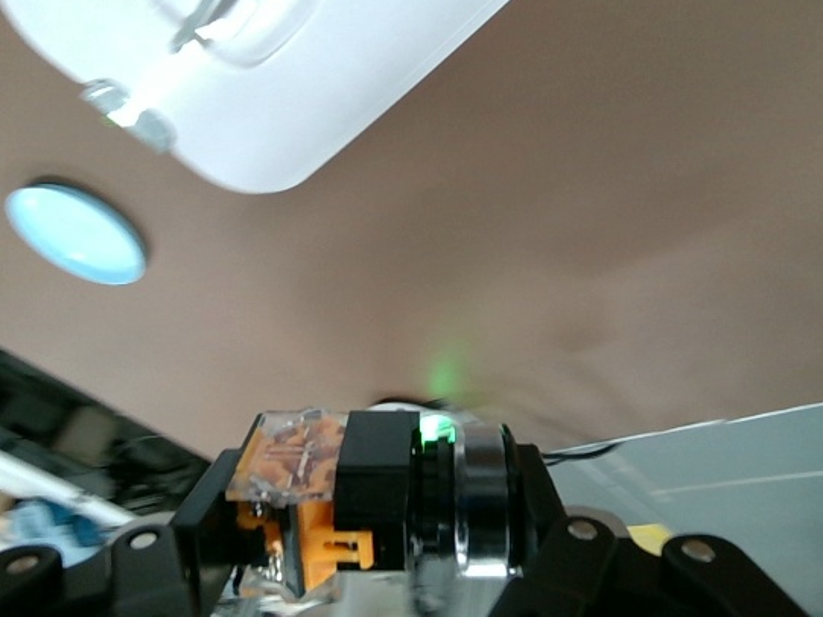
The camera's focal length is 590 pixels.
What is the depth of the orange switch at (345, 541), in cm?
12.9
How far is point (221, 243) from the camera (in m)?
0.767
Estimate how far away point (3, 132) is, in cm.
70.8
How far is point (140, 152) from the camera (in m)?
0.677
